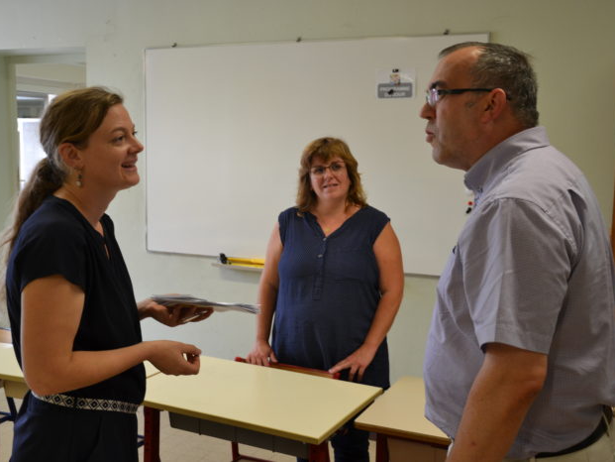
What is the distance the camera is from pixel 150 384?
234 cm

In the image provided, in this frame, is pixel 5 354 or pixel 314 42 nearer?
pixel 5 354

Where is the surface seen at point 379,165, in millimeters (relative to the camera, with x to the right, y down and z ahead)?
(422, -384, 3606)

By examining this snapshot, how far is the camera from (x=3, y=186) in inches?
195

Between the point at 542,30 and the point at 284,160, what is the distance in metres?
1.61

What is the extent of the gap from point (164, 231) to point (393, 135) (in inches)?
68.1

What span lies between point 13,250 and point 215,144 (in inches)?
108

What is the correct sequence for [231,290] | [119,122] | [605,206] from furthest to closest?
[231,290] > [605,206] > [119,122]

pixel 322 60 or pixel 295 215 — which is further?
pixel 322 60

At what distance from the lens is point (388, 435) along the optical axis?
207 cm

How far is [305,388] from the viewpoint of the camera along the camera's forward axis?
2.27 m

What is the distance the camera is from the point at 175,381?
235 cm

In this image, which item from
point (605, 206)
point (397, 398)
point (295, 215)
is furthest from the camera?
point (605, 206)

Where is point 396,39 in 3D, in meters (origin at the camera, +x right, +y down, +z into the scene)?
(0.50, -1.08, 3.49)

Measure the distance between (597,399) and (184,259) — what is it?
11.1 ft

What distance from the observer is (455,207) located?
3.45m

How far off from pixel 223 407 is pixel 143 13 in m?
3.04

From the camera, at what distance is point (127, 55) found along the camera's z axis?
166 inches

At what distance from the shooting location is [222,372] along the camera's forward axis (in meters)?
2.47

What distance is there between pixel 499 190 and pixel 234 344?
3272mm

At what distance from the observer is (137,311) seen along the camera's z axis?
1.60 meters

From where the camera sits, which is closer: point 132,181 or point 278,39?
point 132,181

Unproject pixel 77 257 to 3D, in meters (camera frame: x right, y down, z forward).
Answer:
(-0.50, 0.06, 1.33)
